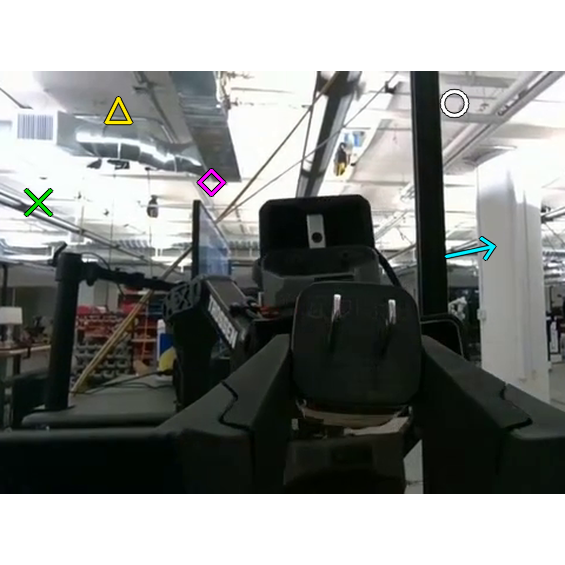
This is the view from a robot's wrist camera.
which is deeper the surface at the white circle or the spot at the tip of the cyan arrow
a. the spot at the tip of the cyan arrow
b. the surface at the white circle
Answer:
a. the spot at the tip of the cyan arrow
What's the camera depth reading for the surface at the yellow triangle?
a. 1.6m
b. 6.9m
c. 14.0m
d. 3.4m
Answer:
d. 3.4m
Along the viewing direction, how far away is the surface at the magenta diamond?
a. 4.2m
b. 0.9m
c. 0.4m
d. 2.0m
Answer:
a. 4.2m
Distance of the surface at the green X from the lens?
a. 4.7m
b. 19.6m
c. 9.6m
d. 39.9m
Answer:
a. 4.7m
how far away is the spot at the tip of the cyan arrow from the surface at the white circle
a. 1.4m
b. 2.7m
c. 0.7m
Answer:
a. 1.4m
